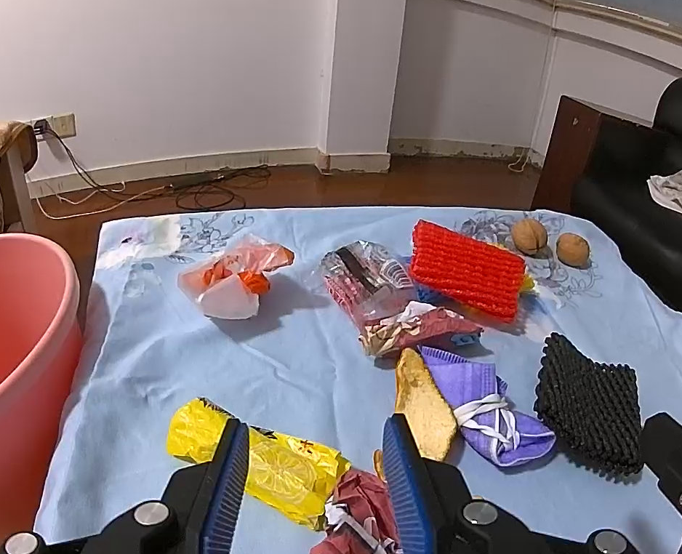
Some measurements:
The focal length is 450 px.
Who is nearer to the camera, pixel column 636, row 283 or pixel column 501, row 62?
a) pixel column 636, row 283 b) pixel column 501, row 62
a
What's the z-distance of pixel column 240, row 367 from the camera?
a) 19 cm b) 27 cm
b
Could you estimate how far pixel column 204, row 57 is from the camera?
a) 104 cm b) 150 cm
b
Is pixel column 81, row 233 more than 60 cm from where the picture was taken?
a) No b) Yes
b
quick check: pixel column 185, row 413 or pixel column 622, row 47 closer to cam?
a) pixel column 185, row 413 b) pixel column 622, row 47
a
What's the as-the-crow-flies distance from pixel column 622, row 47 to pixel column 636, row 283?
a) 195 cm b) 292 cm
a
